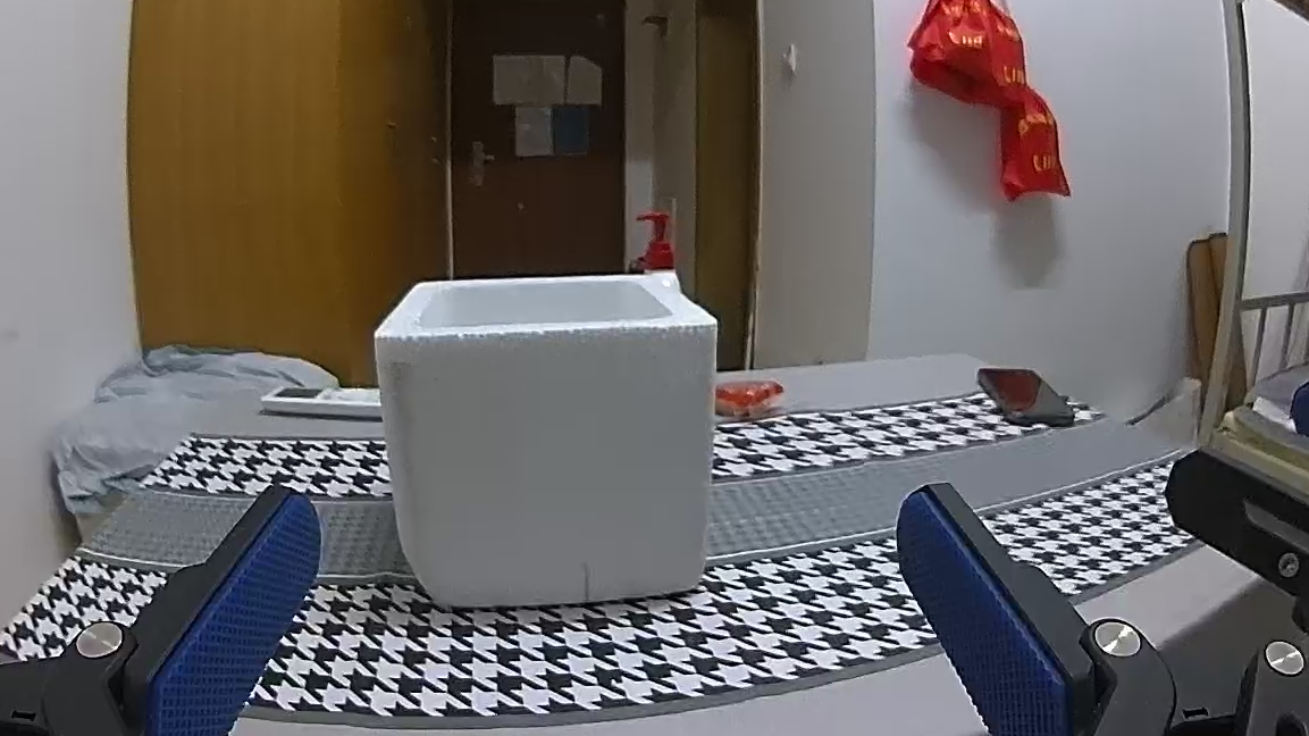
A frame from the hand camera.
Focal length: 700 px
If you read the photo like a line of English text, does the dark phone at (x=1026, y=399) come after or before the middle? after
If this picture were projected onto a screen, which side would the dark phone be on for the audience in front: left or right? right
